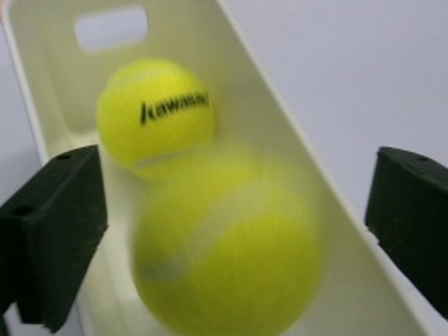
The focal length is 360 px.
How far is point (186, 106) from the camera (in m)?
0.184
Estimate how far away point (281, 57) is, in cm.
29.5
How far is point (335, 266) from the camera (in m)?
0.142
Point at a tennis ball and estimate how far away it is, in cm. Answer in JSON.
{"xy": [152, 107], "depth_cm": 18.1}
